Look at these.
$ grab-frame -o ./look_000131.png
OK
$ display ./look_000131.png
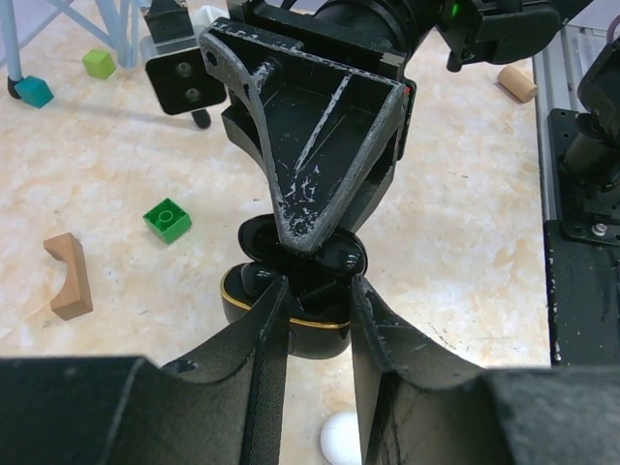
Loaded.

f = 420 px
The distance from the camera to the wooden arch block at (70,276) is 14.6 in.
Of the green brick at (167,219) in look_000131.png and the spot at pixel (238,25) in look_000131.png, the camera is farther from the green brick at (167,219) in look_000131.png.
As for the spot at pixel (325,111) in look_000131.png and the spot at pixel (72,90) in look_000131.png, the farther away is the spot at pixel (72,90) in look_000131.png.
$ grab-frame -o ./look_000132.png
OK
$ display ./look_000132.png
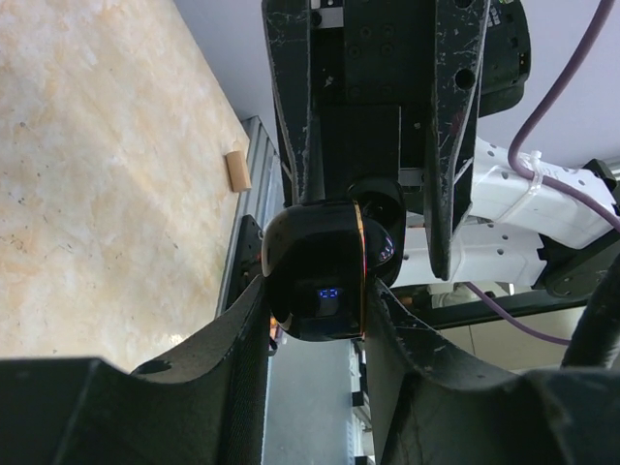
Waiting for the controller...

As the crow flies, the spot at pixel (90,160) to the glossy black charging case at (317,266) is 10.5 in.
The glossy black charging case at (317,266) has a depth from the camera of 4.8 in.
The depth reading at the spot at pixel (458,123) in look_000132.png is 6.4 in.
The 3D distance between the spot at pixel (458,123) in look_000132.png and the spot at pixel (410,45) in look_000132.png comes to 1.9 in.
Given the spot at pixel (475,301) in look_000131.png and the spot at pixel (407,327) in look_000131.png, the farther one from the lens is the spot at pixel (475,301) in look_000131.png.
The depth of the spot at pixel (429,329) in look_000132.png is 3.8 in.
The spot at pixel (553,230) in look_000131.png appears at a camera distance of 16.8 in.
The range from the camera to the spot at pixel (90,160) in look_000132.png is 12.5 in.
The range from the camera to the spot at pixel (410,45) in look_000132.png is 7.2 in.
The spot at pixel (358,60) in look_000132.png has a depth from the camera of 7.4 in.
